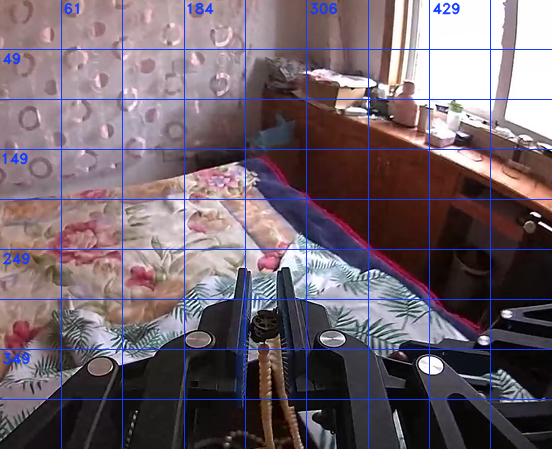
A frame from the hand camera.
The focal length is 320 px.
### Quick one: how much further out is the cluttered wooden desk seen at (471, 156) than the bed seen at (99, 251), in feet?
About 1.0 ft.

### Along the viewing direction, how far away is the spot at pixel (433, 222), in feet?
About 4.4 ft.

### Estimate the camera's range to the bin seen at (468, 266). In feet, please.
About 4.7 ft.

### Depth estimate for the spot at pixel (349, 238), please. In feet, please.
About 3.5 ft.

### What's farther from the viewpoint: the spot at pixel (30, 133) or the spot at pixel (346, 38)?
The spot at pixel (346, 38).

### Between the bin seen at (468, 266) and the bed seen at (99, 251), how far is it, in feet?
About 5.4 ft.

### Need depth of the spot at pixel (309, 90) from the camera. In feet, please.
About 5.9 ft.

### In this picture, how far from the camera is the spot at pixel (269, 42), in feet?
About 6.4 ft.

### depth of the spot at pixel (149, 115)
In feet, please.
About 5.9 ft.

